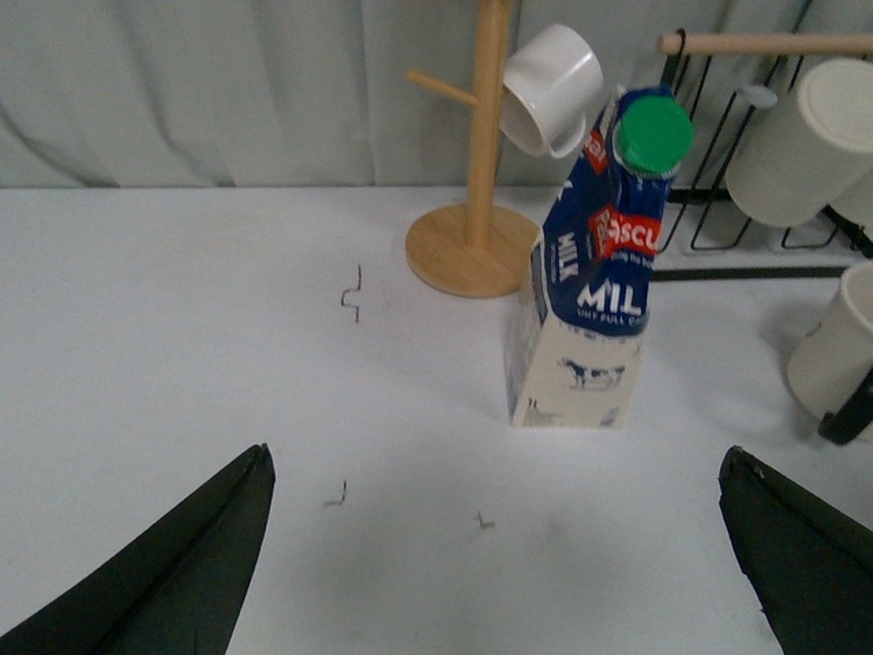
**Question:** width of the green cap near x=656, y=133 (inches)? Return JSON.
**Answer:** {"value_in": 1.2}

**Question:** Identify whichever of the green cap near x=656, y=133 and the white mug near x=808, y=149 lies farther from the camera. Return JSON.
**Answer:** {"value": "white mug"}

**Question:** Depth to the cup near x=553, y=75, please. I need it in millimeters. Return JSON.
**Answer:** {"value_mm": 379}

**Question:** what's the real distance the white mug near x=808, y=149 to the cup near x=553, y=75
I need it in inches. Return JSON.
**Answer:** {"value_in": 7.0}

